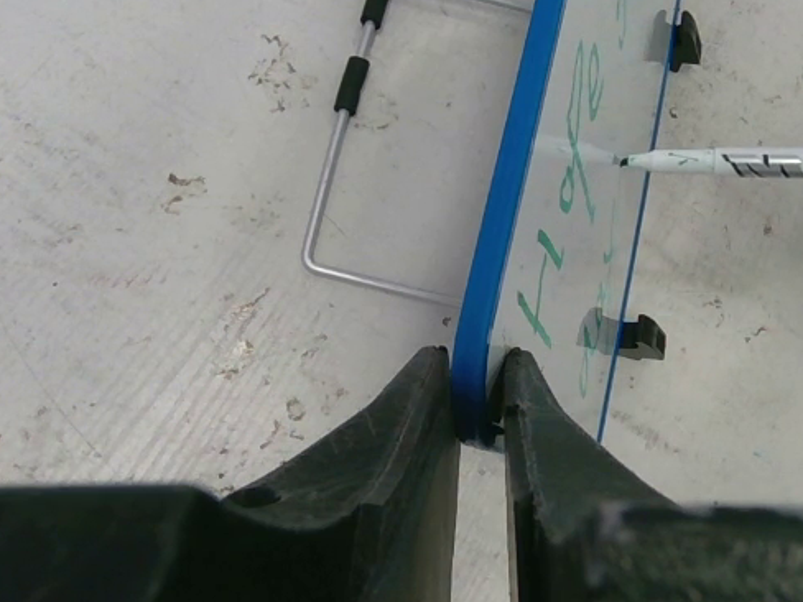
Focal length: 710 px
(1) Splitting the photo down the middle, which half would be safe to throw away if the part of the board at (x=565, y=201) is needed, right or left?
Solution: left
(2) After turning this image 90 degrees to the right, is the marker at (x=759, y=163) in the top or bottom half?
Solution: bottom
(3) Should a person facing the camera turn left to look at the board at (x=565, y=201)?
Solution: yes
